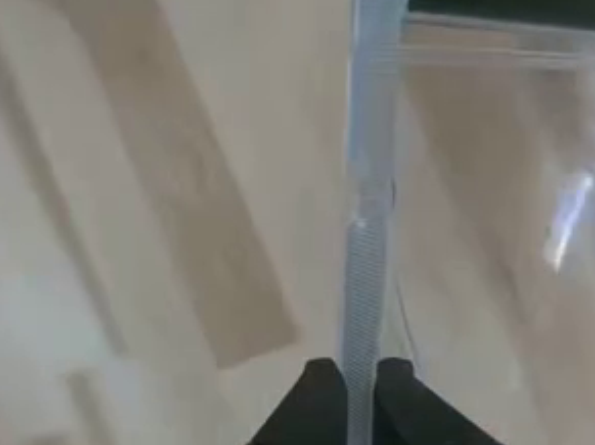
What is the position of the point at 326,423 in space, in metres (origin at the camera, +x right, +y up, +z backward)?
(0.003, -0.024, -0.078)

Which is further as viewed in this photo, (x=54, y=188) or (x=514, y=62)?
(x=54, y=188)

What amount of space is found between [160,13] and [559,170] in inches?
7.67

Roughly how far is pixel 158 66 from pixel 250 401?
0.553 feet

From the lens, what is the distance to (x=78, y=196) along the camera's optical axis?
339 mm

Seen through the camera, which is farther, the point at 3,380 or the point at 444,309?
the point at 3,380

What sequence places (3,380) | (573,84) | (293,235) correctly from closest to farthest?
1. (573,84)
2. (293,235)
3. (3,380)

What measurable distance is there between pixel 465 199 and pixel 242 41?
0.406ft

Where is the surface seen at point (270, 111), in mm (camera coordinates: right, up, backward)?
(-12, 51, -309)

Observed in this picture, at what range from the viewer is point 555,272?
0.279 m

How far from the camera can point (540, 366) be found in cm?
28.2

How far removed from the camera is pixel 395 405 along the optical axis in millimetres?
84

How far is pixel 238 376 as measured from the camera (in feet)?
1.051

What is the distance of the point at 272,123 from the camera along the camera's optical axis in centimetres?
30.9

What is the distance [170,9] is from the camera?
320 millimetres

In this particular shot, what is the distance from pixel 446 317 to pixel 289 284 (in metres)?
0.073

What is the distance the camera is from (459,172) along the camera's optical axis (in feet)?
0.943

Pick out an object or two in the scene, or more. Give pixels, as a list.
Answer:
- clear-grey jewel case [548,229]
